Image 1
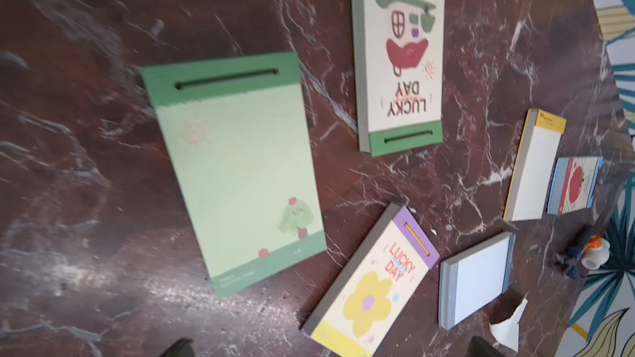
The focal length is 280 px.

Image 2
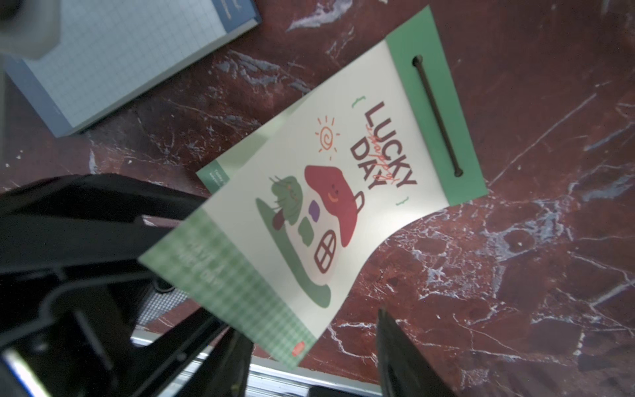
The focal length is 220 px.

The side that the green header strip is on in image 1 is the left.
